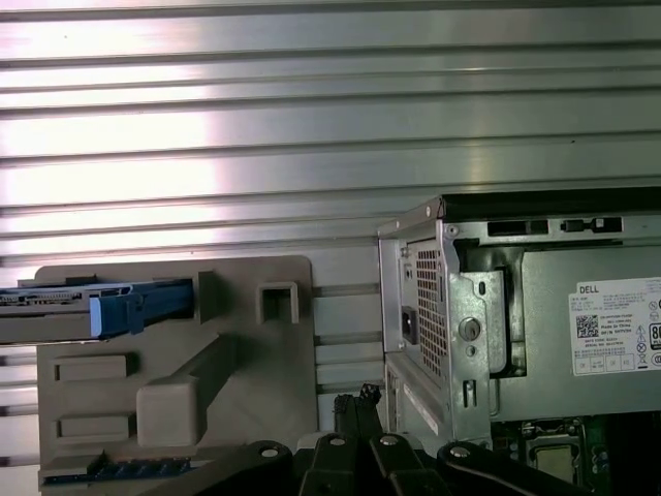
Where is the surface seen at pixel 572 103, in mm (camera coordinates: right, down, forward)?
(210, -129, 350)

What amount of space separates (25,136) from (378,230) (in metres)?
0.30

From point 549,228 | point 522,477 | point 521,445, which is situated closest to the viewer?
point 522,477

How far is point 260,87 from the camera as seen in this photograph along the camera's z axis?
33.8 cm

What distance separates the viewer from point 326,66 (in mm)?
341

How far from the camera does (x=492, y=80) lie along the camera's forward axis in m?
0.35

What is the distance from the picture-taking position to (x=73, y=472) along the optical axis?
0.966ft

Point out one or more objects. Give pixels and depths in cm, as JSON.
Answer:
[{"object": "disk", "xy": [63, 311], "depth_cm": 17.7}]

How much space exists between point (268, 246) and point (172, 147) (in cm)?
11.3

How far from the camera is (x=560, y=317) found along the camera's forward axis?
18.3 centimetres

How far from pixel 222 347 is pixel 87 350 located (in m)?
0.12

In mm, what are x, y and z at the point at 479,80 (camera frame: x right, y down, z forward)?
(127, -147, 347)

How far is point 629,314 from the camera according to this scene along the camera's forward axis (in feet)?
0.61

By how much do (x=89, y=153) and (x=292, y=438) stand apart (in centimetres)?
28.5

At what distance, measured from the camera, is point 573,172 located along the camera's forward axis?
34.9cm

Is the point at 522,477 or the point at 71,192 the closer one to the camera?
the point at 522,477

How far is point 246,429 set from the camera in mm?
325
